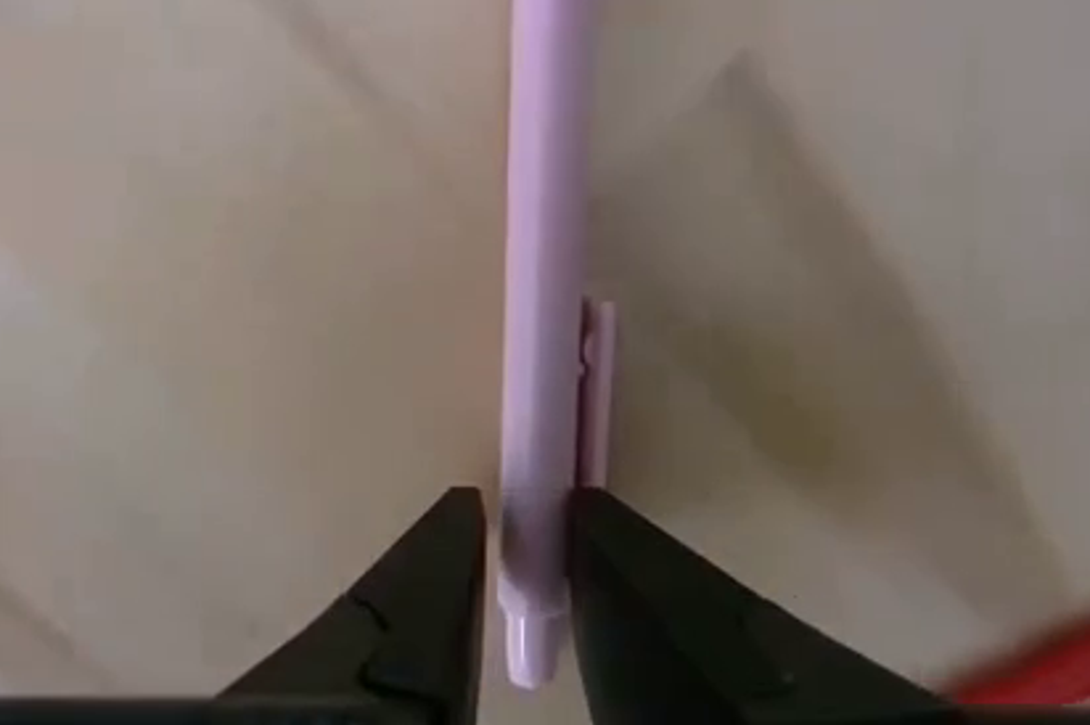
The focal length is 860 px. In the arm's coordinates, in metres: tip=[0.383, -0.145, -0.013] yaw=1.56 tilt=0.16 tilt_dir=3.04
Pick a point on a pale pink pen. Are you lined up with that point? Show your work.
Pale pink pen: at (556, 332)
Where the gripper would land: (539, 532)
Error right in the image ≈ 0.001 m
Error up in the image ≈ 0.027 m
Image right, in the arm's axes = (cos(yaw), sin(yaw)) = (cos(1.56), sin(1.56)) = (0.011, 1.000)
Image up, in the arm's axes = (-sin(yaw), cos(yaw)) = (-1.000, 0.011)
Move = error right × image right + error up × image up = 0.001 × (0.011, 1.000) + 0.027 × (-1.000, 0.011) = (-0.027, 0.001) m
Goal = tip + move = (0.383, -0.145) + (-0.027, 0.001) = (0.356, -0.144) m
Length of the move = √((-0.027)² + 0.001²) = 0.027 m
Lined up (within 0.02 m)? 0.027 ≥ 0.02, so no
